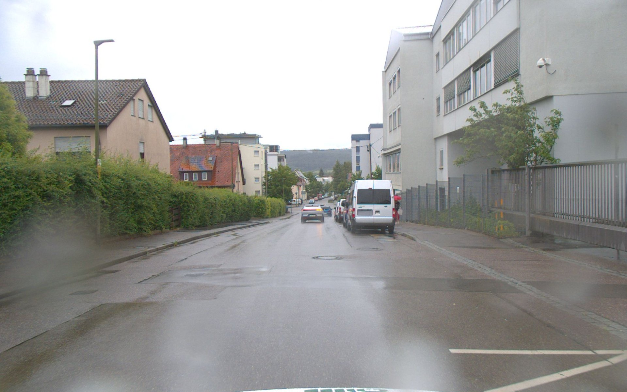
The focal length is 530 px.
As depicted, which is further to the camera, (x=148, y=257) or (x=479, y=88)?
(x=479, y=88)

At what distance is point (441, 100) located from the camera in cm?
4114

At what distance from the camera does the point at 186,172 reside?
218 ft

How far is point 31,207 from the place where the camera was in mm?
12567

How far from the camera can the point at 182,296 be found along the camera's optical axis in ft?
27.6

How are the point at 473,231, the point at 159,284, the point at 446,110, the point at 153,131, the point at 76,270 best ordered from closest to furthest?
the point at 159,284 < the point at 76,270 < the point at 473,231 < the point at 153,131 < the point at 446,110

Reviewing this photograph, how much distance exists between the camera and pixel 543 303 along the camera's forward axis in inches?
288

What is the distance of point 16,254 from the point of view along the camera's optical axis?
41.0 feet

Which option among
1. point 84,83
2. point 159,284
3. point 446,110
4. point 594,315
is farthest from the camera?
point 446,110

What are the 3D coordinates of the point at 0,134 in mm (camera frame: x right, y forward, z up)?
(-8300, 13749, 1458)

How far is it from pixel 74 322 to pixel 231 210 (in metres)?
32.4

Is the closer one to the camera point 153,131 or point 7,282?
point 7,282

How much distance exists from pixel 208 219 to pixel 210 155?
39.1 m

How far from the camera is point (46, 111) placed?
96.1ft

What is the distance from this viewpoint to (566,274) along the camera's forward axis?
10.1 meters

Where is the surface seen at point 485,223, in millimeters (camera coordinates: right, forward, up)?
(5984, 18894, -1052)

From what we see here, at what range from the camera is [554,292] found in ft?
27.3

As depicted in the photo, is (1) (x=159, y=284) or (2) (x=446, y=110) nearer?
(1) (x=159, y=284)

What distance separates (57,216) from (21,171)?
2.31 metres

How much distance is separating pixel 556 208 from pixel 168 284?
38.5 feet

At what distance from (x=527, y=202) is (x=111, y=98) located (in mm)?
23697

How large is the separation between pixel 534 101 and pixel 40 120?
24.4 metres

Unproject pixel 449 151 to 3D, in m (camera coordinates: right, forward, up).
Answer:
(9.90, 39.94, 2.96)
